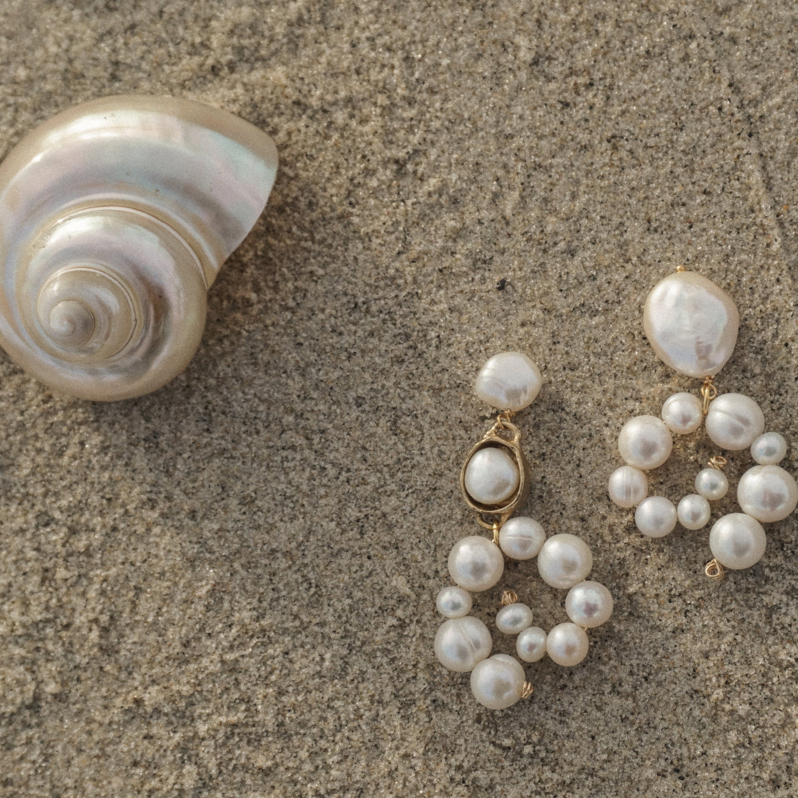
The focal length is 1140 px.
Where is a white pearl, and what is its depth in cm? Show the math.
Pixel: (691, 324)
Edge pixels: (667, 276), (716, 373)
Span in pixels = √((716 − 667)² + (373 − 276)²) = 109 px
Physical span ≈ 1.6 cm
Depth = focal length × physical span ÷ span in pixels = 1140 × 1.6 ÷ 109 = 16.7 cm
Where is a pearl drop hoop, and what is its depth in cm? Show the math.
Pixel: (511, 541)
Edge pixels: (504, 352), (514, 701)
Span in pixels = √((514 − 504)² + (701 − 352)²) = 349 px
Physical span ≈ 5.2 cm
Depth = focal length × physical span ÷ span in pixels = 1140 × 5.2 ÷ 349 = 17.0 cm
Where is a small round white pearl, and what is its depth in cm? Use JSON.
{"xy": [508, 381], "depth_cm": 16.9}
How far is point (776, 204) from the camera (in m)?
0.170
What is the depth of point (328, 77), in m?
0.173
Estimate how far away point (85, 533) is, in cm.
17.4
